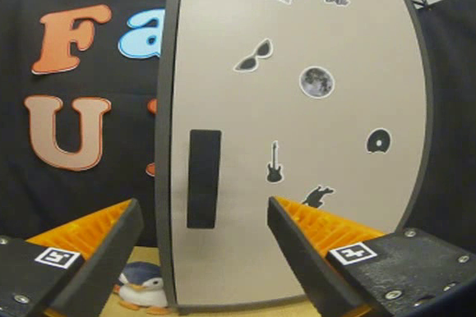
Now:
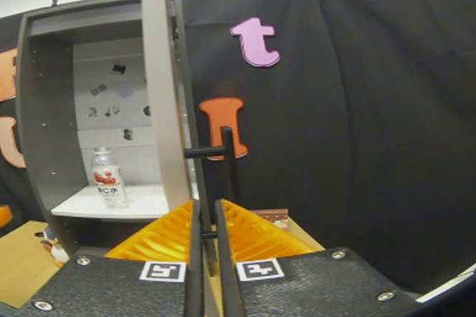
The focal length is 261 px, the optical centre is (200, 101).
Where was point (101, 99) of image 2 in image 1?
hidden
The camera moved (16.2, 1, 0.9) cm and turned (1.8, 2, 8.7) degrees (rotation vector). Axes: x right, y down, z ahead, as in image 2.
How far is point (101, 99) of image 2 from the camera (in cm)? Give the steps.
In image 1: hidden, so can't triangulate
Depth by eye: about 45.3 cm
